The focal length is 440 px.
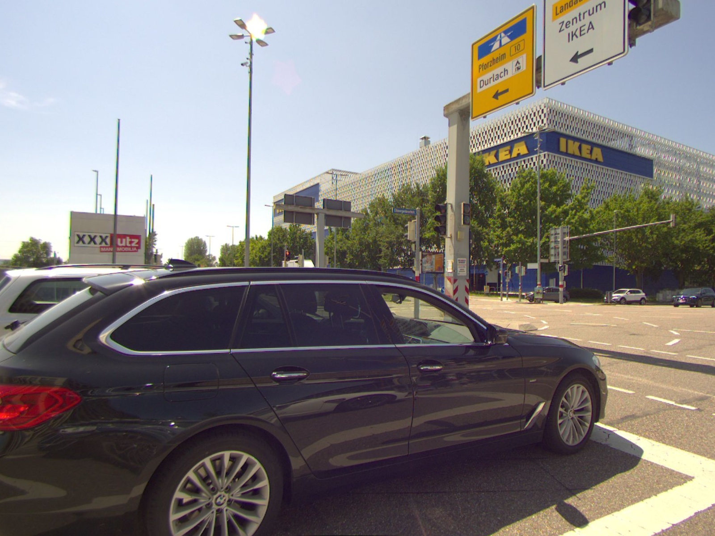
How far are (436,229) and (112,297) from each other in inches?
391

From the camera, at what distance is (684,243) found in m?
56.9

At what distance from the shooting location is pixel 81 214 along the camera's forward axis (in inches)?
1267

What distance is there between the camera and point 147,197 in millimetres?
43787

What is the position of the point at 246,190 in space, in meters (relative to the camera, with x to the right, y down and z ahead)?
(-5.87, -3.91, 23.16)

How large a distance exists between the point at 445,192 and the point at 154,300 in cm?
1010

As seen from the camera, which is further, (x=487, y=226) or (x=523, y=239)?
(x=487, y=226)

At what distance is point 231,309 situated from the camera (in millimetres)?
2397

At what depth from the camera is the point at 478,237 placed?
55.2 metres

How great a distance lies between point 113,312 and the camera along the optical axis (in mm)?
2098

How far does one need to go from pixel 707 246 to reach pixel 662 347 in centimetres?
6062

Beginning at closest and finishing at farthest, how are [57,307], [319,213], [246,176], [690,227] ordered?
[57,307], [246,176], [319,213], [690,227]

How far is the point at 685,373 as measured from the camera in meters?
6.71

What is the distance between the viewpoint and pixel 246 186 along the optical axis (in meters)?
23.2

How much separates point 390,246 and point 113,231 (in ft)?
149

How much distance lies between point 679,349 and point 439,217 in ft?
18.8

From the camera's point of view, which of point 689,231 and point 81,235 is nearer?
point 81,235

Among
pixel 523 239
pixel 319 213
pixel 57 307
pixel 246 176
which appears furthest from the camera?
pixel 523 239

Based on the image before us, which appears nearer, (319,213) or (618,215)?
(319,213)

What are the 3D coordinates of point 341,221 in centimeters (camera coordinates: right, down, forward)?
(-112, -302, 2959)

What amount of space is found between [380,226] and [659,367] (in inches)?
2680

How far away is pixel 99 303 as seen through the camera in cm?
203

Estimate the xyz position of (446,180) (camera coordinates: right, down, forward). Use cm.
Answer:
(231, -221, 1155)
